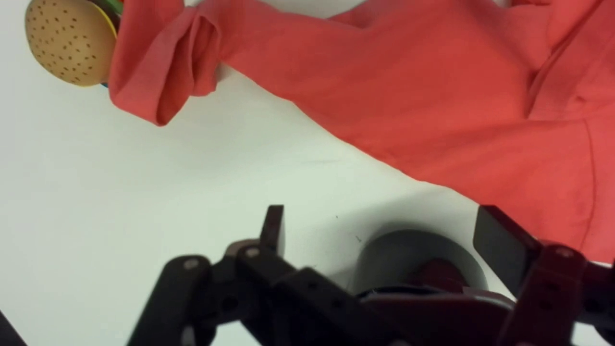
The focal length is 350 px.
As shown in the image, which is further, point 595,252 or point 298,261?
point 298,261

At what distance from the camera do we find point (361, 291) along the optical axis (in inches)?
9.85

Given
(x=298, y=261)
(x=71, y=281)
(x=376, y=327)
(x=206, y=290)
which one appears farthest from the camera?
(x=71, y=281)

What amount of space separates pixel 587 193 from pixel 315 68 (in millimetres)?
210

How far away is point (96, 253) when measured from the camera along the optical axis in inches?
16.26

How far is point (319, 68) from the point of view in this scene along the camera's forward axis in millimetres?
259

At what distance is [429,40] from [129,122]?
271mm

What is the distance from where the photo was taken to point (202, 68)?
0.26 meters

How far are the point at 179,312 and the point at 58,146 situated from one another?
362 millimetres

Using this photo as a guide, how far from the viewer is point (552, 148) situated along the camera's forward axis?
24.2cm

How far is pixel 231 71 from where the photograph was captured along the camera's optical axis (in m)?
0.29

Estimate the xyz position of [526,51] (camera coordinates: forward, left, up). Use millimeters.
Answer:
(228, -140, 79)

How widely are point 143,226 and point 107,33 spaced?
20.5 cm

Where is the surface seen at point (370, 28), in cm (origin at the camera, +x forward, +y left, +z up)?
(24.4, -4.3, 10.1)

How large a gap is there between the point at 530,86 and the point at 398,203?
0.412ft

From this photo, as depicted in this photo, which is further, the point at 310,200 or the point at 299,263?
the point at 299,263

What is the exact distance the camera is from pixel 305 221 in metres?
0.33

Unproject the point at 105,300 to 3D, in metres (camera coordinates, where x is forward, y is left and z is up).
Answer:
(0.444, 0.255, -0.159)

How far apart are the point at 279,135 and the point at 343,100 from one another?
64 mm

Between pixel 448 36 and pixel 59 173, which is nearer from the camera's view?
pixel 448 36

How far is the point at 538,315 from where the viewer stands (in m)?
0.08

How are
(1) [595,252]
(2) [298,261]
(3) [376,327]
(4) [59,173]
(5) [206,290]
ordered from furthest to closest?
(4) [59,173] → (2) [298,261] → (1) [595,252] → (5) [206,290] → (3) [376,327]

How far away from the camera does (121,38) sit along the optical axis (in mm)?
252
